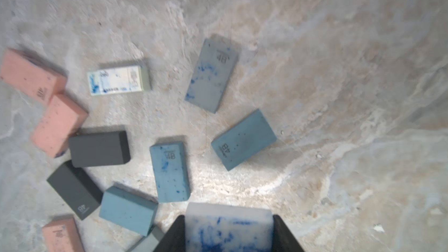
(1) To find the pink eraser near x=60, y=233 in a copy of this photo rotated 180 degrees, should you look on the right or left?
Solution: right
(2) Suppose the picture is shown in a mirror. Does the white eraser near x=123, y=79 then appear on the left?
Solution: no
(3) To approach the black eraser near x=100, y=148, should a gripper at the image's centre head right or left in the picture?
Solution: left
